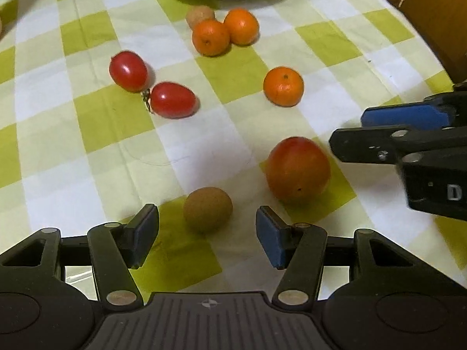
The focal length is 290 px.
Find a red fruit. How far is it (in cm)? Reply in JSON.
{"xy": [128, 69], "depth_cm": 21.6}
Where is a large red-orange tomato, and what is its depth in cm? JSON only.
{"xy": [297, 165], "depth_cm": 17.0}
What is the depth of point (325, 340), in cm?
4.7
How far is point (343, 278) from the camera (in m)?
0.166
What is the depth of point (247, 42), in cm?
25.9
